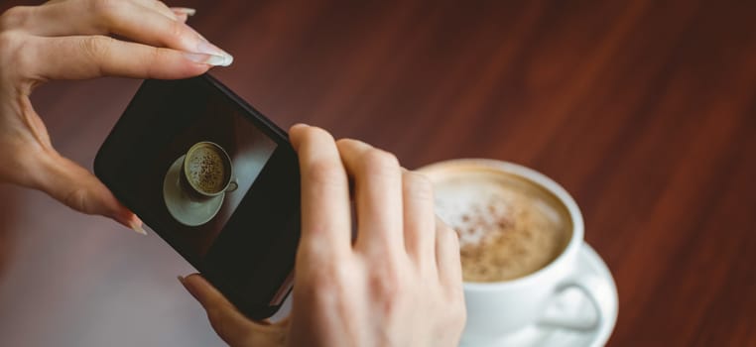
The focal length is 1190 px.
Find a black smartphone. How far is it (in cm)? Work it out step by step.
Position in the image: (209, 185)
Edge pixels: (140, 88), (287, 294)
Size in pixels = √((287 − 140)² + (294 − 88)²) = 253 px
Real size ≈ 11.9 cm
Distance = focal length × real size ÷ size in pixels = 1190 × 11.9 ÷ 253 = 56.0 cm
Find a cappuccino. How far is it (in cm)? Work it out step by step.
Position in the image: (499, 221)
Edge pixels: (424, 172), (556, 257)
Size in pixels = √((556 − 424)² + (257 − 172)²) = 157 px
Real size ≈ 8.9 cm
Distance = focal length × real size ÷ size in pixels = 1190 × 8.9 ÷ 157 = 67.5 cm
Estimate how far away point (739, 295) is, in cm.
66.2
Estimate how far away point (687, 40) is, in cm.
82.2
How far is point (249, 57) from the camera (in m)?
0.83
